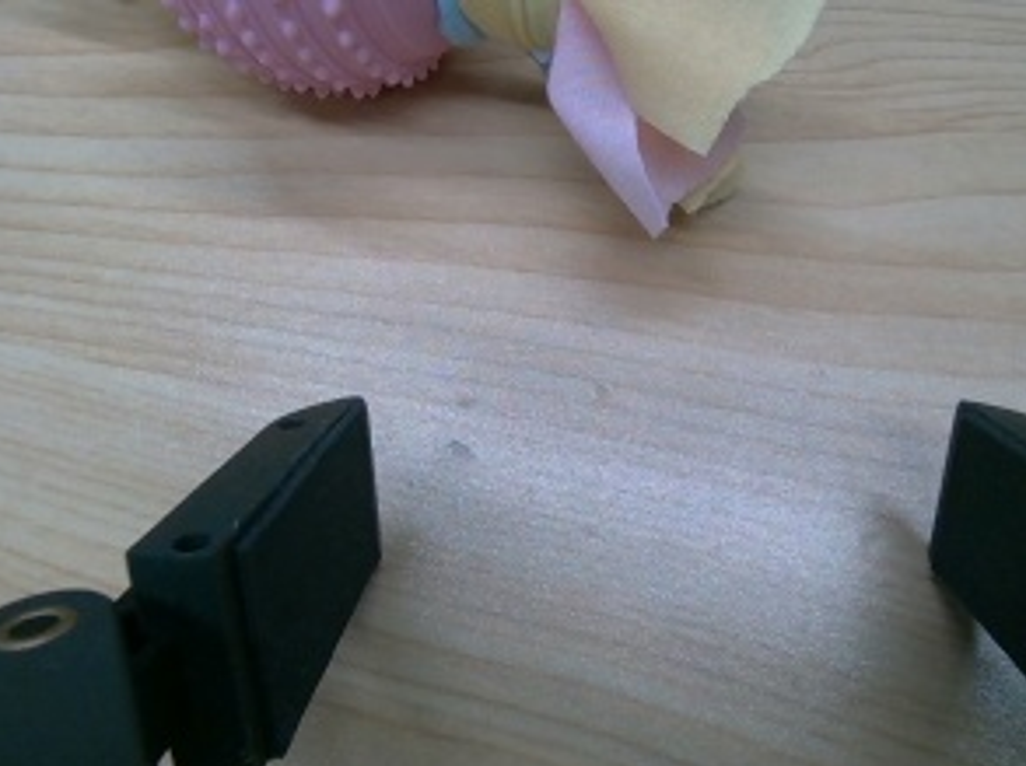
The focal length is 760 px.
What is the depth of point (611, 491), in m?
0.106
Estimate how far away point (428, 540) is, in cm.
10.3
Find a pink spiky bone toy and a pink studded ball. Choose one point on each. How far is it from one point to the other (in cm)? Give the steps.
Pink spiky bone toy: at (653, 61), depth ≈ 10.2 cm
Pink studded ball: at (330, 47), depth ≈ 11.8 cm
Difference across the image ≈ 5.0 cm
Depth difference = 11.8 - 10.2 = 1.6 cm
Distance = √(difference across the image² + depth difference²) = √(5.0² + 1.6²) = 5.2 cm
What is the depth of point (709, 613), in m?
0.098
